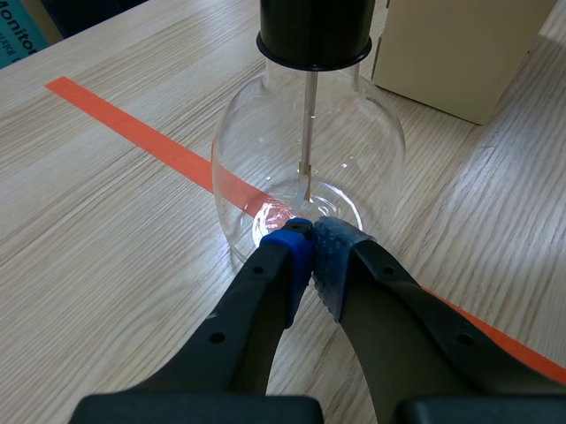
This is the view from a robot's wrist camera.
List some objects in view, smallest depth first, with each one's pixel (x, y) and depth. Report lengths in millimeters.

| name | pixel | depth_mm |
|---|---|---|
| orange tape strip | [248, 198] | 141 |
| beige cardboard box | [455, 57] | 242 |

